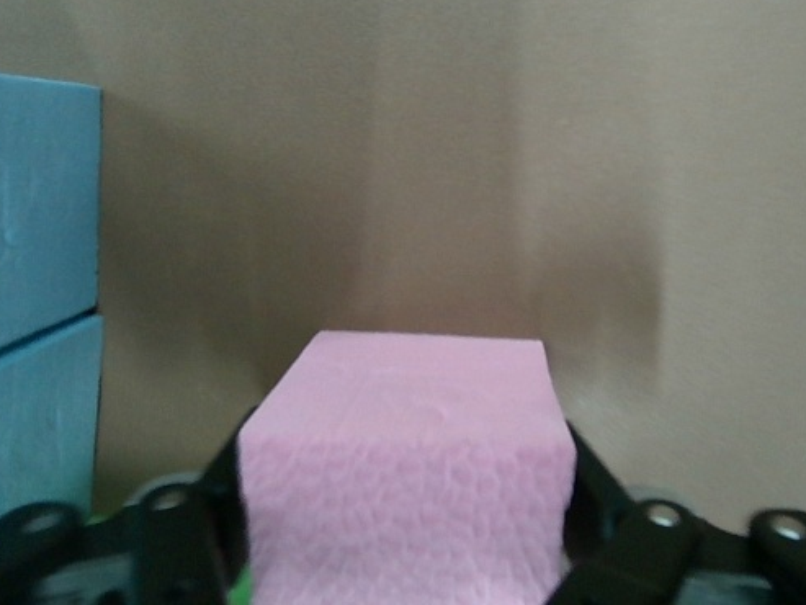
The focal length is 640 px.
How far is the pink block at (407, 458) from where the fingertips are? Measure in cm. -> 5.8
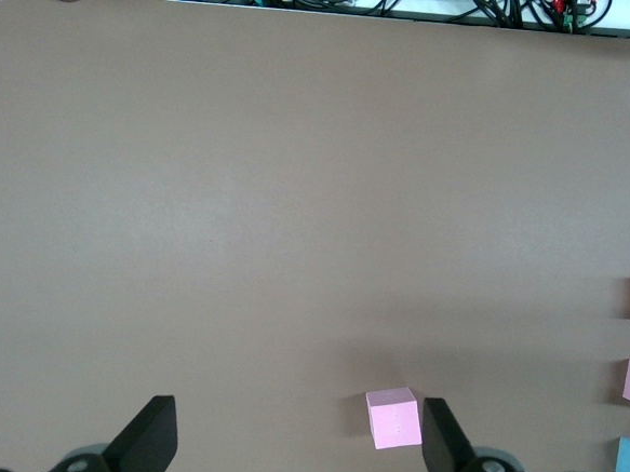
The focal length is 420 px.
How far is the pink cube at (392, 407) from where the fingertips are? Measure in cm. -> 42.9
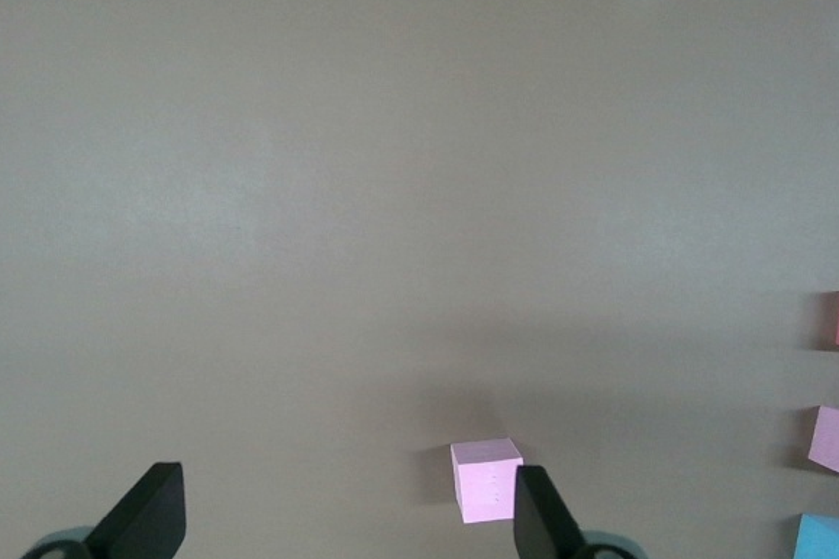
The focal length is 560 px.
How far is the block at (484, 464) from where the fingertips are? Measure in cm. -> 40.3
